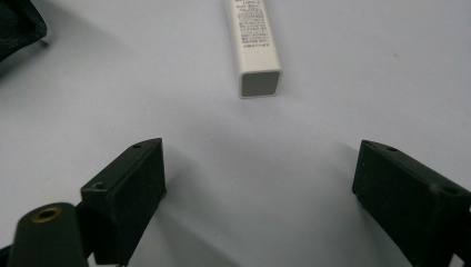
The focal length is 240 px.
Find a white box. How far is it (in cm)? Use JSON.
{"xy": [252, 38], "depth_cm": 11.3}
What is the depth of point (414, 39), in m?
0.142
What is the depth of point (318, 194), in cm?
9.9
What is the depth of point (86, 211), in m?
0.055
